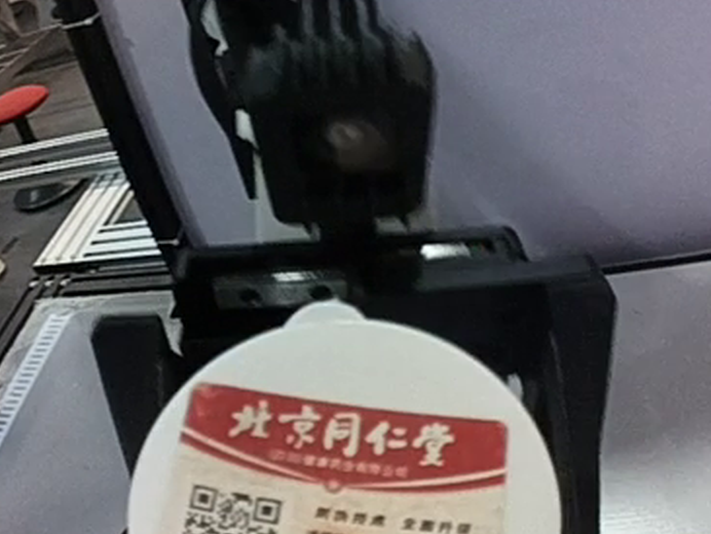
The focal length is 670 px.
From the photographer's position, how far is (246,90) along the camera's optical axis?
12.3cm

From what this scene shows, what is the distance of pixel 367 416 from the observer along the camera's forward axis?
0.064 meters

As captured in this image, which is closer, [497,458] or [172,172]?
[497,458]

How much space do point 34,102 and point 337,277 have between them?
2733mm

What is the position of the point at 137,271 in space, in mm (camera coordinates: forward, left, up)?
(887, 300, -10)

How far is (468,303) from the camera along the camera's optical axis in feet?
0.585

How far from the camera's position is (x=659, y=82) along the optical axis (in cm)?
61.3

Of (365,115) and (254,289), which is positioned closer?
(365,115)

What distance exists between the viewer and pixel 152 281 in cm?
86.5

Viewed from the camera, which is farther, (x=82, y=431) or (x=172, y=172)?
(x=172, y=172)

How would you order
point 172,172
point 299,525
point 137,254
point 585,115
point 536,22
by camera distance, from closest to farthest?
point 299,525 → point 536,22 → point 585,115 → point 172,172 → point 137,254

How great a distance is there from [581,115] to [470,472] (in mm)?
650

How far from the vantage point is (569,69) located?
2.024 ft

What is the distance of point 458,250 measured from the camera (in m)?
0.192

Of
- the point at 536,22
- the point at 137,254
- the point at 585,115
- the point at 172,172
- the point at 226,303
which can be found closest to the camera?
the point at 226,303

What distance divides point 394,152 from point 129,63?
2.000ft

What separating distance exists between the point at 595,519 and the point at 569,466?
0.015m

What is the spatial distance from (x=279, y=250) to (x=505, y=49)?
1.634ft

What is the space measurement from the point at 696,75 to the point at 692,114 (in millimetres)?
45

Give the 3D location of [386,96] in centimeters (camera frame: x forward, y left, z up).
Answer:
(12.5, -0.6, 3.3)

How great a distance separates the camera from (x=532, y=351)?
0.185 meters

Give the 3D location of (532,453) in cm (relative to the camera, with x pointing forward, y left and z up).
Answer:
(6.4, -1.8, -1.9)

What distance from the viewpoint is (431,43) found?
0.616 m
